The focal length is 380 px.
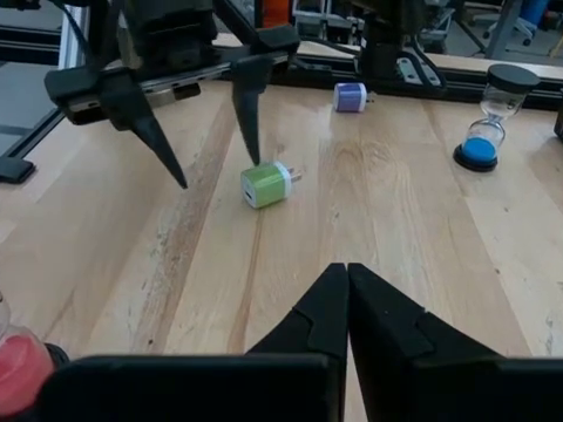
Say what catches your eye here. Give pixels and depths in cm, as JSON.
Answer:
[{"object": "blue-sand hourglass", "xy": [482, 130], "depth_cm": 38.0}, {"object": "small green plug block", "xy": [265, 184], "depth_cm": 32.0}, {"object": "purple block", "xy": [350, 96], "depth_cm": 45.3}]

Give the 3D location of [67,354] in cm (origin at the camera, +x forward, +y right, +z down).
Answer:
(22.9, -12.4, 8.4)

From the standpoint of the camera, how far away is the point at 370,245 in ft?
0.994

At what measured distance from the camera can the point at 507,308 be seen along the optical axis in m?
0.261

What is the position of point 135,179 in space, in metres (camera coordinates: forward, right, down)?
(0.353, -0.131, -0.028)

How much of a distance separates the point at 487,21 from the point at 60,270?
416.5cm

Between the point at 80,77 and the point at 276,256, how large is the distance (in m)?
0.182

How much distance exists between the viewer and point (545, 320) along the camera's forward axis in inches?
10.03

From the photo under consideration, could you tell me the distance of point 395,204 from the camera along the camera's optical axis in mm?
343

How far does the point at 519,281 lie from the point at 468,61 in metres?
0.478

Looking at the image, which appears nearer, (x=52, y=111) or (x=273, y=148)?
(x=273, y=148)

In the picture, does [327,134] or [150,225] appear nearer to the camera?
[150,225]

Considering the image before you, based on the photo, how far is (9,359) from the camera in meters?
0.184

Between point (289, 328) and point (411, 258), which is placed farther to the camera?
point (411, 258)

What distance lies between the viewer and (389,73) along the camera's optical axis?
503 mm

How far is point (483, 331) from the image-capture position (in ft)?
0.814

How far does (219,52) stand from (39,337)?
22.8 centimetres

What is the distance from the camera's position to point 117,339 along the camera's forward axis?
0.237 m
